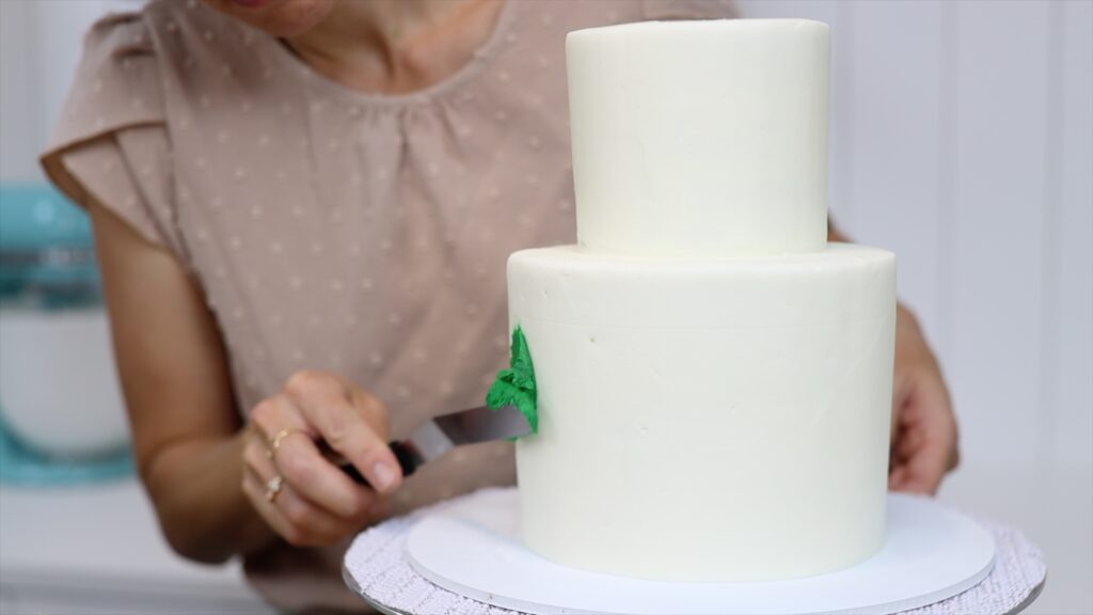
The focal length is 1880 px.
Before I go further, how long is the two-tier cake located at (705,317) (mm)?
Approximately 238 millimeters.
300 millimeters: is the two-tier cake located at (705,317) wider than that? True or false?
False.
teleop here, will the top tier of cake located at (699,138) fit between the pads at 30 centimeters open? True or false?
True.
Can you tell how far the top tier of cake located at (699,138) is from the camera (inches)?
Approximately 31.7 inches.
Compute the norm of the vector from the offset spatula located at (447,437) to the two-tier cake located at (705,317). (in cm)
Approximately 17.3 centimeters.
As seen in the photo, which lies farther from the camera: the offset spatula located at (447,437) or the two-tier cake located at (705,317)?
The offset spatula.
